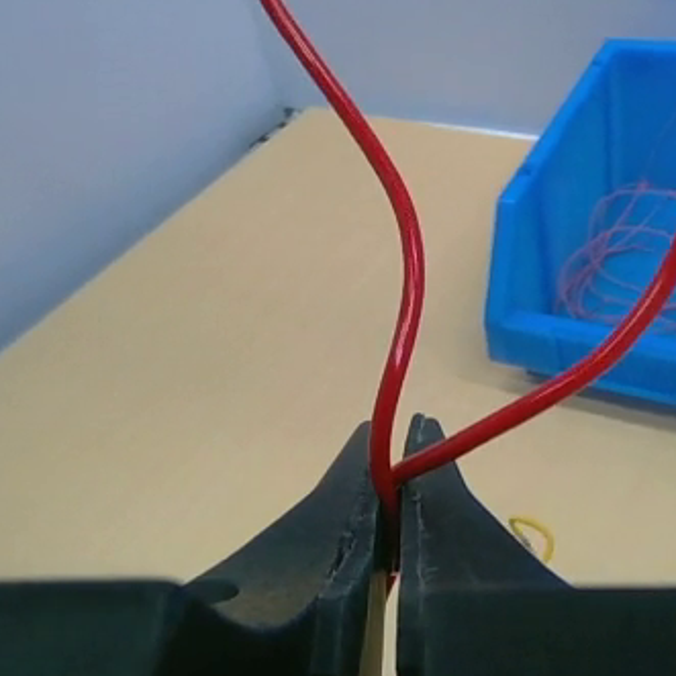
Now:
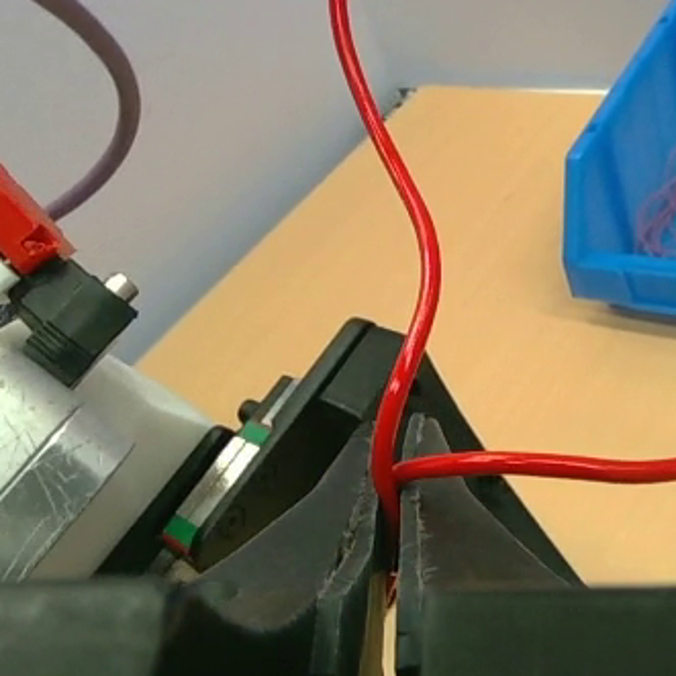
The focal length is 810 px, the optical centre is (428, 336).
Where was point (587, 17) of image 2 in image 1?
[502, 53]
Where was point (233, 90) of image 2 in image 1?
[93, 85]
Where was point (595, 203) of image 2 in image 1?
[523, 255]
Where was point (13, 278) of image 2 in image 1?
moved
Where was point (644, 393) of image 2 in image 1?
[570, 477]
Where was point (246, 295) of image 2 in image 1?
[90, 326]
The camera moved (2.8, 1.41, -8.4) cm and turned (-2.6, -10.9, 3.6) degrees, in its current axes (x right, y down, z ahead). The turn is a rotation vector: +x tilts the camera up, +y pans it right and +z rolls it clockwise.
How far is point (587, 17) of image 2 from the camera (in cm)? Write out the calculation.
Same point in image 1: (502, 53)
Lens distortion: small
Corrected for the turn = (502, 53) rotated by (2.6, 10.9, -3.6) degrees = (644, -9)
Shift in x = 644 − 587 = 57 px
Pixels from centre = 644 − 428 = 216 px
Depth = (focal length × move right − pixels from centre × move ahead) ÷ shift = (810 × 2.8 − 216 × (-8.4)) ÷ 57 = (2268 − (-1814.4)) ÷ 57 = 4082.4 ÷ 57 = 71.6 cm
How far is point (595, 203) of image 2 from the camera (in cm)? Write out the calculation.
Same point in image 1: (523, 255)
Lens distortion: small
Corrected for the turn = (523, 255) rotated by (2.6, 10.9, -3.6) degrees = (679, 202)
Shift in x = 679 − 595 = 84 px
Pixels from centre = 679 − 428 = 251 px
Depth = (focal length × move right − pixels from centre × move ahead) ÷ shift = (810 × 2.8 − 251 × (-8.4)) ÷ 84 = (2268 − (-2108.4)) ÷ 84 = 4376.4 ÷ 84 = 52.1 cm
